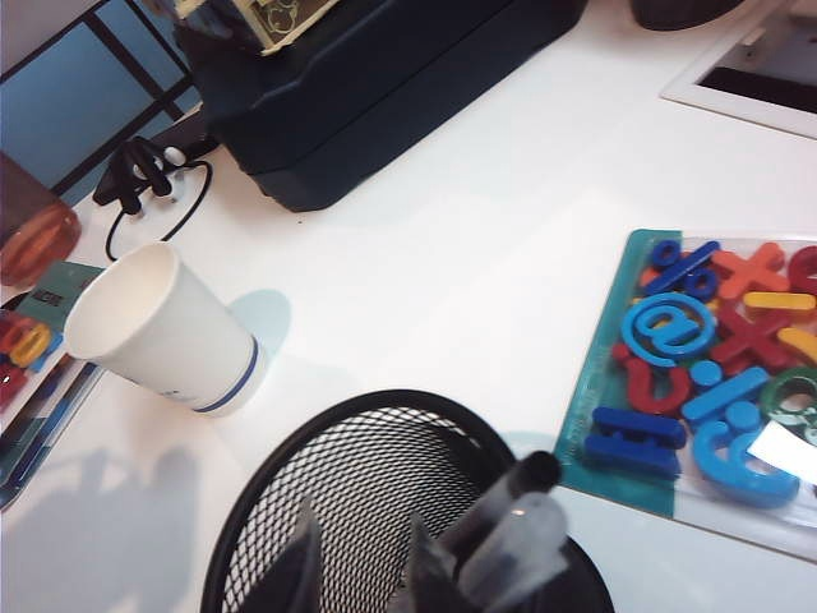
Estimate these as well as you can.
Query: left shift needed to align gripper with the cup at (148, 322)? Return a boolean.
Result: True
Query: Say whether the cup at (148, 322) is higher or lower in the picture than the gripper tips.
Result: In the picture, the cup at (148, 322) appears higher than the gripper tips.
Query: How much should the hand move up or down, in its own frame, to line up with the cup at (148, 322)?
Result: It's 0.068 meters down.
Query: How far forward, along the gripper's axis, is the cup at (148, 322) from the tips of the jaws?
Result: Something like 0.163 meters.
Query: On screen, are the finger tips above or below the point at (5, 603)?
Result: The finger tips appear above the point at (5, 603) in the image.
